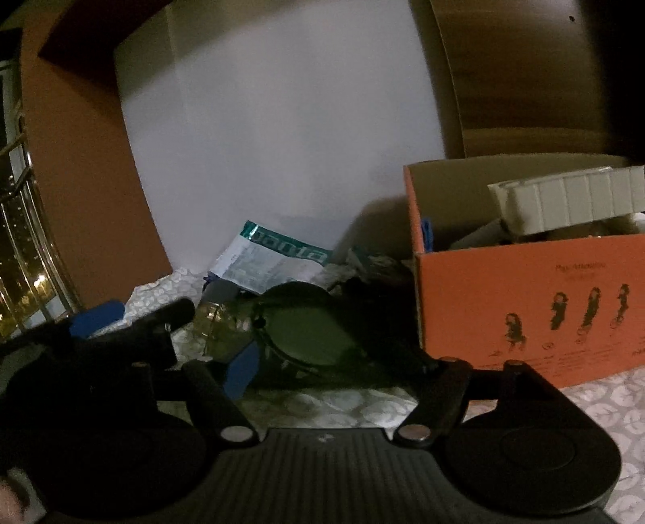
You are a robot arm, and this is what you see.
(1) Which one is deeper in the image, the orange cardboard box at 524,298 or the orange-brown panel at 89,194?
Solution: The orange-brown panel.
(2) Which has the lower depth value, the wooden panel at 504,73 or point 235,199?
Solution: The wooden panel at 504,73.
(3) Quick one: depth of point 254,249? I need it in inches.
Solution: Approx. 16.6 in.
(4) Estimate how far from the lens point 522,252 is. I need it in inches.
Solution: Approx. 4.3 in.
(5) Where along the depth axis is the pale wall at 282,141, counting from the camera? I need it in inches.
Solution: Approx. 13.7 in.
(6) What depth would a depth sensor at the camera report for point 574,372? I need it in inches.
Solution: Approx. 5.2 in.
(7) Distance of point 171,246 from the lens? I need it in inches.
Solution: Approx. 18.7 in.
